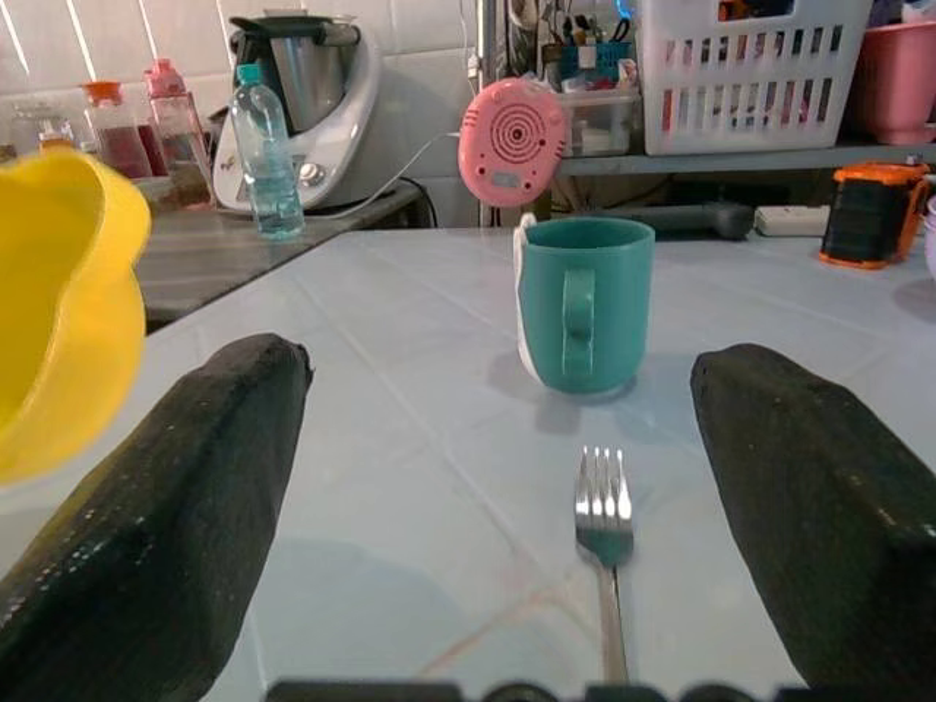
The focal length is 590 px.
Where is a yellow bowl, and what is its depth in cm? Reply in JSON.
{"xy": [56, 408], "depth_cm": 16.0}
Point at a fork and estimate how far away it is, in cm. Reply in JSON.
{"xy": [603, 500], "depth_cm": 25.5}
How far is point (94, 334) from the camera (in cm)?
16.7
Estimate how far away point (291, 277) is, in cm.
67.0
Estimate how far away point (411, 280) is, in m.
0.617
